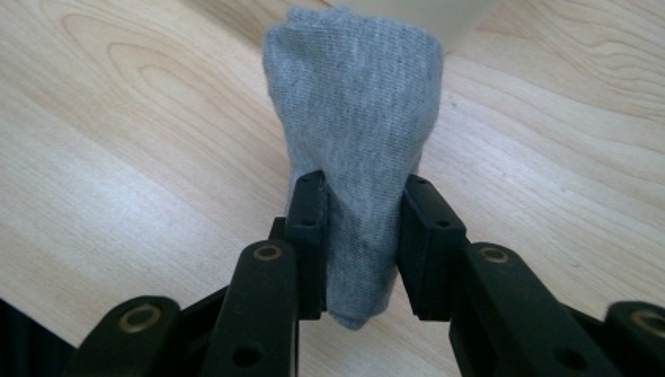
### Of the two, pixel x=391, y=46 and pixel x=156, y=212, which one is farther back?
pixel x=156, y=212

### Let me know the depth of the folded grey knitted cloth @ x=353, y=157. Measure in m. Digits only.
0.088

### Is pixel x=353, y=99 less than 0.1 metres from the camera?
yes

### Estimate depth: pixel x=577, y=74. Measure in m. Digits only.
0.184

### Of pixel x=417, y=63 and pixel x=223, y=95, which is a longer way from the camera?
pixel x=223, y=95

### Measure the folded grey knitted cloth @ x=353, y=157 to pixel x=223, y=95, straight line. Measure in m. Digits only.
0.120

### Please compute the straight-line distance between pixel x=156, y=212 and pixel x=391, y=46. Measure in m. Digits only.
0.151

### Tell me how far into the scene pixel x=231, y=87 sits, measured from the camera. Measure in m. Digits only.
0.181

